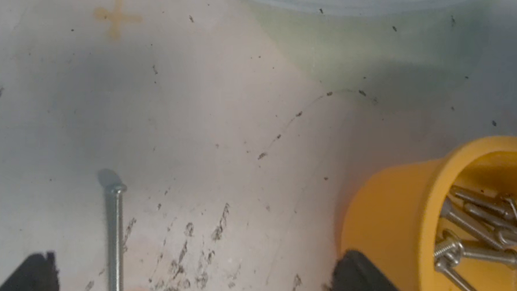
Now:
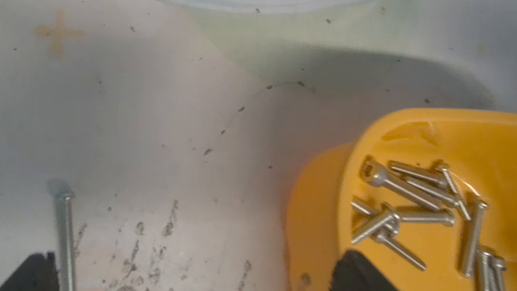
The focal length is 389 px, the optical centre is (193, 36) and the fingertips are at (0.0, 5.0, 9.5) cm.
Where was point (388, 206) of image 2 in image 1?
[451, 234]
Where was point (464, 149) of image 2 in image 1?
out of view
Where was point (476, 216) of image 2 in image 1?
out of view
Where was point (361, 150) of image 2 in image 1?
[443, 179]
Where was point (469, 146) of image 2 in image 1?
out of view
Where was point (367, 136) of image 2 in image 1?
[451, 164]
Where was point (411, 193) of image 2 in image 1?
[475, 228]
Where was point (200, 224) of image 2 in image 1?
[251, 231]
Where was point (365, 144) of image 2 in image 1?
[447, 173]
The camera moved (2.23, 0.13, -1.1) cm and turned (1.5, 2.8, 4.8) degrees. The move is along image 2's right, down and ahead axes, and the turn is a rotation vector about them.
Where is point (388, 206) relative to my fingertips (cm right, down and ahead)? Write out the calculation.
Match in image 1: (451, 234)
Lens distortion: small
Corrected for the turn = (451, 234) rotated by (-1.5, -2.8, -4.8) degrees = (443, 219)
Disparity in x = 443 - 388 = 55 px
Pixels from centre = 443 - 193 = 250 px
Depth = (focal length * move right - pixels from centre * move ahead) / disparity = (389 * 2.23 - 250 * (-1.1)) / 55 = (867.47 - (-275)) / 55 = 1142.47 / 55 = 20.8 cm
Right of the camera: about 10.5 cm
Down from the camera: about 8.4 cm
From the fingertips = (right, down, depth) - fingertips = (10.5, 8.4, 20.8) - (0.0, 5.0, 9.5) = (10.5, 3.4, 11.3) cm
If I closed now, would that point be between the fingertips? no
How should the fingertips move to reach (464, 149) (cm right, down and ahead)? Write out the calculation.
Match in image 1: out of view, so can't triangulate
Depth by eye: about 22.8 cm
Right of the camera: about 15.9 cm
Down from the camera: about 6.2 cm
From the fingertips = (right, down, depth) - fingertips = (15.9, 6.2, 22.8) - (0.0, 5.0, 9.5) = (15.9, 1.2, 13.3) cm
If I closed now, would that point be between the fingertips? no
